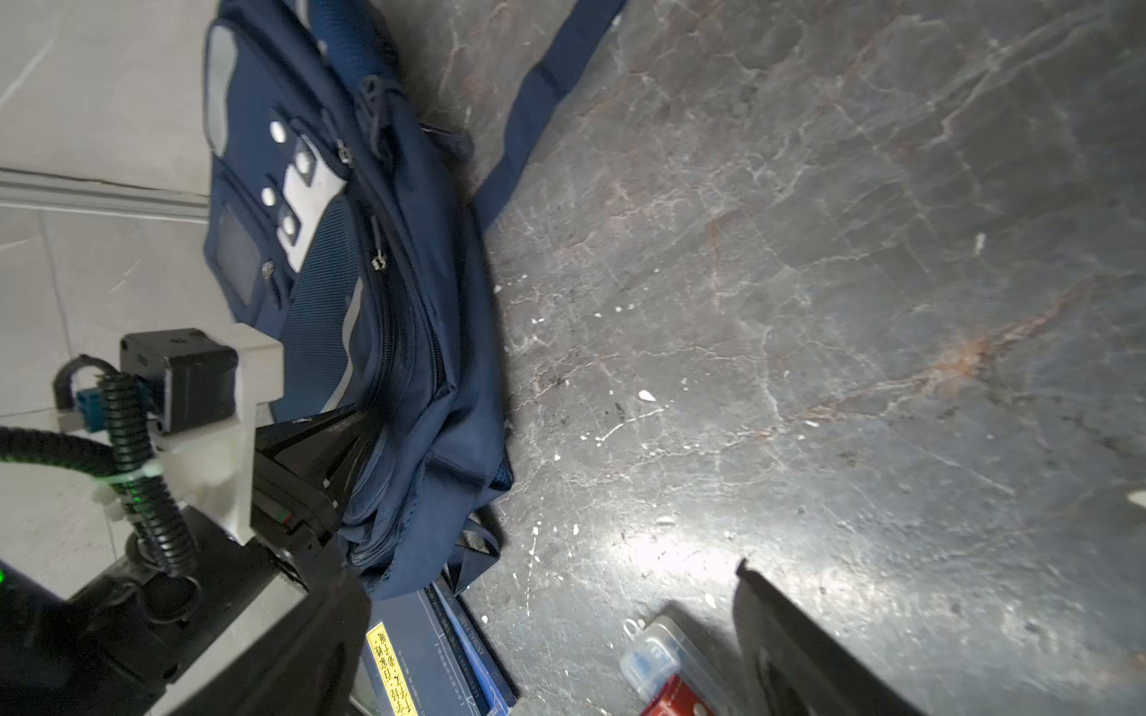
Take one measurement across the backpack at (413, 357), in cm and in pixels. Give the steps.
Physical span ≈ 29.0 cm
Opposite edges: (413, 110), (413, 590)
Span in the image = 590 − 110 = 480 px
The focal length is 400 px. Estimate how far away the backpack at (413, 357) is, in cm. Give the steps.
Depth = focal length × physical span ÷ span in the image = 400 × 29.0 ÷ 480 = 24.2 cm
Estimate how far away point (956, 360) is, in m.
0.143
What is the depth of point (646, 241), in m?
0.206
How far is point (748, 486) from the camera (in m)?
0.192
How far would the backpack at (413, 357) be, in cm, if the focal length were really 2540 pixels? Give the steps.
Depth = focal length × physical span ÷ span in the image = 2540 × 29.0 ÷ 480 = 153.5 cm
